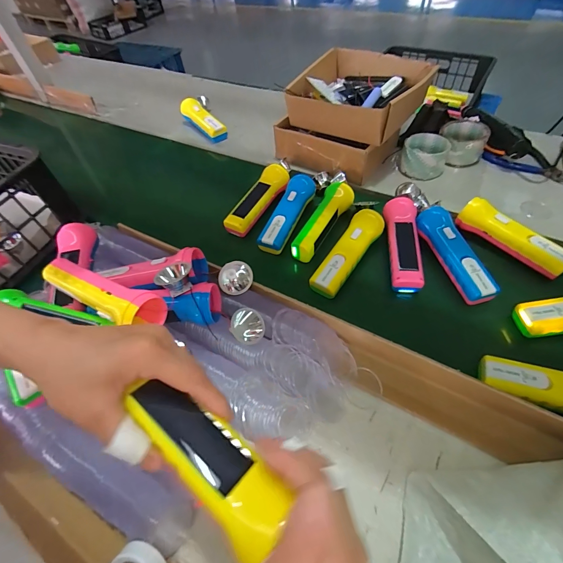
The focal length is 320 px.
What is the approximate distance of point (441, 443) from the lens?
1.101ft

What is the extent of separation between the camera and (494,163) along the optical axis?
0.64m

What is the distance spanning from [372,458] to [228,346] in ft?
0.69

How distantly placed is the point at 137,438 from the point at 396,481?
0.26 meters

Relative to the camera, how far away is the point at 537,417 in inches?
12.34

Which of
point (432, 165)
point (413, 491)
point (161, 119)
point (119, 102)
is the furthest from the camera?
point (119, 102)

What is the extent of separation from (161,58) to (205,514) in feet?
8.00

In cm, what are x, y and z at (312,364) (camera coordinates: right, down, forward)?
(3.6, 9.8, 37.6)

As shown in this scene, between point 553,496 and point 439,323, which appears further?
point 439,323

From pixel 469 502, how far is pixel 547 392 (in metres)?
0.16

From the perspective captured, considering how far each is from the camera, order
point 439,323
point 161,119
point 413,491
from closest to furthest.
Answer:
1. point 413,491
2. point 439,323
3. point 161,119

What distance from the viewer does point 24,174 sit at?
494 mm

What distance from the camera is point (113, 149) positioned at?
93.6cm

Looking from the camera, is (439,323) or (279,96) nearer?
(439,323)

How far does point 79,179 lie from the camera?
1067 mm

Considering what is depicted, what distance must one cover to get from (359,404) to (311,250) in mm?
236

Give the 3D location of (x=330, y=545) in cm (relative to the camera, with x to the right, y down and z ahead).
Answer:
(2.3, 12.3, 14.7)

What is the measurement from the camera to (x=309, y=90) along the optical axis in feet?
2.12

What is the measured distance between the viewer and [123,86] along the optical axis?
1013mm

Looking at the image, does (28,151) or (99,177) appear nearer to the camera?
(28,151)

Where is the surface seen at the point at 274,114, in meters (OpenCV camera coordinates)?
(-0.018, -0.427, 0.805)

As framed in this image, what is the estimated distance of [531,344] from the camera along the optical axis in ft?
1.40

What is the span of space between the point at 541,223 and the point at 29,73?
52.98 inches
